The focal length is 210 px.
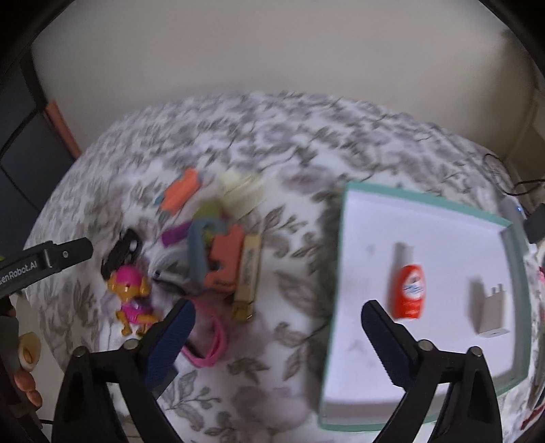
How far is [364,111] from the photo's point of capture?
0.34 m

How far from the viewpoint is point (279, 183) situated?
256 millimetres

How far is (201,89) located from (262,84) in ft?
0.63

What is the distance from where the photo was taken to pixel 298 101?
37.7 centimetres

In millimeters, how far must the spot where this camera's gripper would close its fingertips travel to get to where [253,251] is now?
71

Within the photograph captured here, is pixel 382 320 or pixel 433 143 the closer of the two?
pixel 382 320

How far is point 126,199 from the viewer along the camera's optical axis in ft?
0.92

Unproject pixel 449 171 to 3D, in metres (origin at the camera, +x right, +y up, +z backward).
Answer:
(0.291, 0.115, -0.249)

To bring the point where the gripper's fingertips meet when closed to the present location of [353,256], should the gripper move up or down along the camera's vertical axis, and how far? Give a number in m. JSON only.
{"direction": "up", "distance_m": 0.020}

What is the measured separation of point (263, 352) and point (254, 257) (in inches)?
3.39

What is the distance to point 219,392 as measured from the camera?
146 mm

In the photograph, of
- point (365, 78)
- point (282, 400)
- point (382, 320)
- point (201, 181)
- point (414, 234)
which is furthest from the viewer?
point (365, 78)

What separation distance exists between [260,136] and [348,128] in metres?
0.15

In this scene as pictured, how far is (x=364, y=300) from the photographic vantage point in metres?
0.17

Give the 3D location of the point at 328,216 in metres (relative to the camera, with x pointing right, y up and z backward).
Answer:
(0.058, 0.026, -0.226)

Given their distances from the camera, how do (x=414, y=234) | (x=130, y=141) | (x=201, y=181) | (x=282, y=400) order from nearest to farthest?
(x=282, y=400), (x=414, y=234), (x=201, y=181), (x=130, y=141)

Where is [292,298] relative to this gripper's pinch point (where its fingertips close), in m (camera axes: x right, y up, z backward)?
(0.014, -0.016, -0.058)

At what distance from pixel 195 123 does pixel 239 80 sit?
0.621 ft

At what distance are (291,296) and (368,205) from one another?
0.448ft

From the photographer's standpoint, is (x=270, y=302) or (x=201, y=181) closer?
(x=270, y=302)

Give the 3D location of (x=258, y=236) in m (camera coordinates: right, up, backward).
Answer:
(-0.017, 0.003, -0.200)

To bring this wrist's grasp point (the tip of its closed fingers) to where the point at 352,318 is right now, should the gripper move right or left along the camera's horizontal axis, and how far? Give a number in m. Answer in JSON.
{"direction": "right", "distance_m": 0.067}

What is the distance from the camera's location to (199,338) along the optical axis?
173 mm

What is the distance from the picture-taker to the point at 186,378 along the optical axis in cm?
15.3

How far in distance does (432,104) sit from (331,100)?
0.26m

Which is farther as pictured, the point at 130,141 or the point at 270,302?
the point at 130,141

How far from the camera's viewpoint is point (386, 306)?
0.554ft
